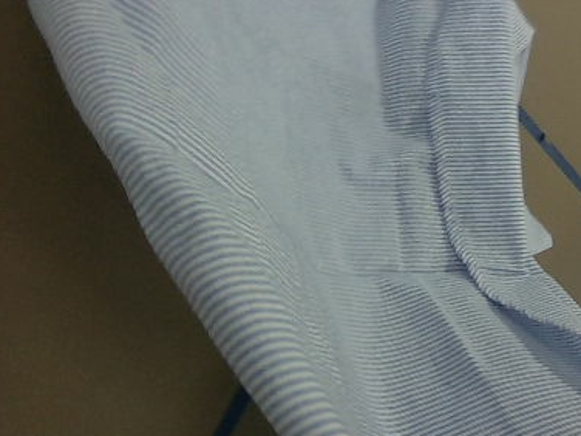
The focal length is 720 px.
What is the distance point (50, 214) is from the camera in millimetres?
336

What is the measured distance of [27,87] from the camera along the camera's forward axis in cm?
32.9

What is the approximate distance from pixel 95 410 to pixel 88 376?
1.6 centimetres

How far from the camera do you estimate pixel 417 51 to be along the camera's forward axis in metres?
0.376

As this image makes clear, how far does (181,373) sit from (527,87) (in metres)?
0.307

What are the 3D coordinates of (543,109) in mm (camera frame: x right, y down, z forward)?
(182, -79, 504)

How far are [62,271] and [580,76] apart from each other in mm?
401

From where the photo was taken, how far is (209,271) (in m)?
0.232

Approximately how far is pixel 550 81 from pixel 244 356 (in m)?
0.383

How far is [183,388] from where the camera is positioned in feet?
1.201

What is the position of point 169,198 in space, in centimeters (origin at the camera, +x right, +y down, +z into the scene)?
(-4.0, -0.6, 24.2)

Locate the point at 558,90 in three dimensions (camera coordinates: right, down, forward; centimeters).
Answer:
(19.8, -9.5, 51.7)

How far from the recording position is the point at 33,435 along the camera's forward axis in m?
0.335

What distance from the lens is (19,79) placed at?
1.073ft

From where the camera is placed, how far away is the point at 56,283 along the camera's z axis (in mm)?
337

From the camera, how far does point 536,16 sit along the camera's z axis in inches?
19.84
